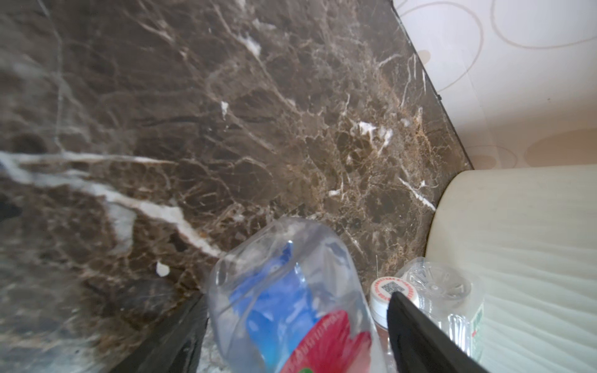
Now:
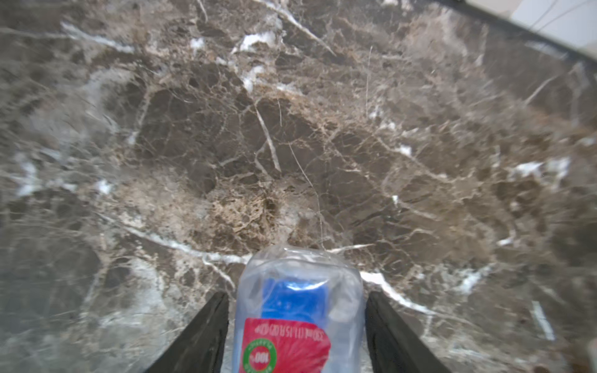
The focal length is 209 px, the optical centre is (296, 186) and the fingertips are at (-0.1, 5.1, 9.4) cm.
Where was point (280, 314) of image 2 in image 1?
out of view
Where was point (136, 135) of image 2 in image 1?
out of view
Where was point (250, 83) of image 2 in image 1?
out of view
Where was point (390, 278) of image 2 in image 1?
[193, 217]
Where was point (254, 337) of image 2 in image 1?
out of view
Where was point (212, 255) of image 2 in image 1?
out of view
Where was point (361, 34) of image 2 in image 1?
out of view
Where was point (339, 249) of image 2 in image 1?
[100, 156]
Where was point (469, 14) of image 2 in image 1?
out of view
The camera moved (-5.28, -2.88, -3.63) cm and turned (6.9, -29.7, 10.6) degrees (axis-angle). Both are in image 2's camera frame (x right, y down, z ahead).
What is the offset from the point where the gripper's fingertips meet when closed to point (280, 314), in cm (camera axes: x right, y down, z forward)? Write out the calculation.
Match in image 1: out of view, so can't triangulate
Depth ~ 7.6 cm
Right of the camera ~ -0.6 cm
Down from the camera ~ 4.4 cm
From the fingertips = (right, down, depth) - fingertips = (-0.6, 4.4, 7.6) - (-0.1, 5.1, 9.4) = (-0.5, -0.7, -1.8) cm
Between the fingers? maybe
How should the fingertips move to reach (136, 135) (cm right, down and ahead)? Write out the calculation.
Match in image 1: out of view, so can't triangulate
Depth ~ 13.3 cm
Right of the camera ~ -10.2 cm
Down from the camera ~ -3.0 cm
From the fingertips = (right, down, depth) - fingertips = (-10.2, -3.0, 13.3) - (-0.1, 5.1, 9.4) = (-10.1, -8.1, 3.9) cm
Between the fingers? no
